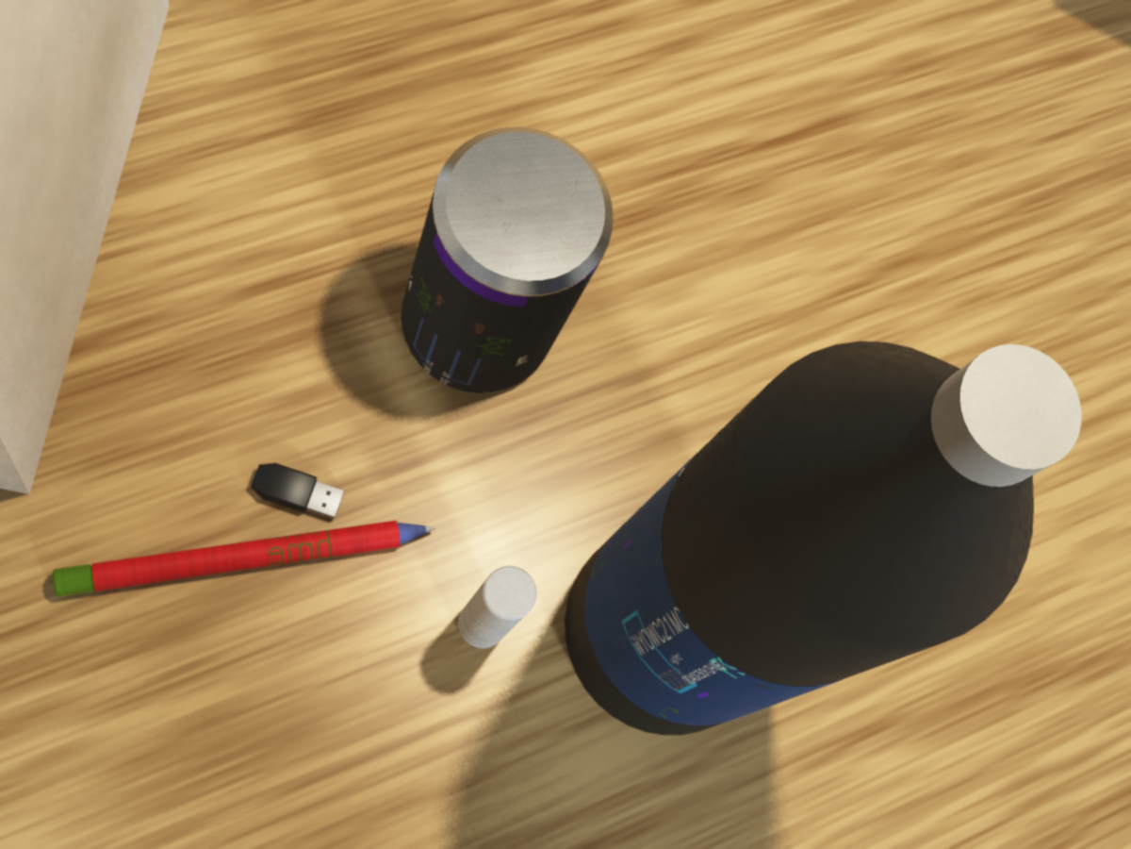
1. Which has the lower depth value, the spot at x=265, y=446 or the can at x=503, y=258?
can at x=503, y=258
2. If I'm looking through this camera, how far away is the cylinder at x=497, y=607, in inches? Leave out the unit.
22.3
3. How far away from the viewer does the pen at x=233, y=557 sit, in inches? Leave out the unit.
24.0
